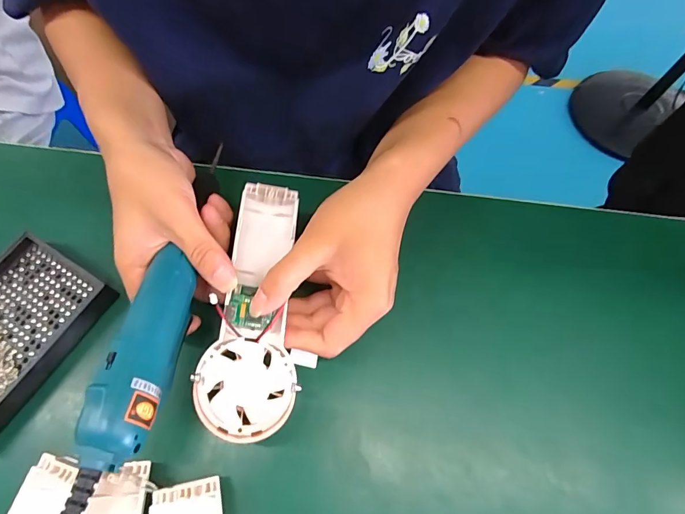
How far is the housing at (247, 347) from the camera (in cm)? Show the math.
Edges: (290, 189), (232, 442)
Actual span ≈ 18.0 cm
Apparent span = √((290 - 232)² + (442 - 189)²) = 260 px
Focal length ≈ 400 px
Depth = focal length · actual span / apparent span = 400 · 18.0 / 260 = 27.7 cm
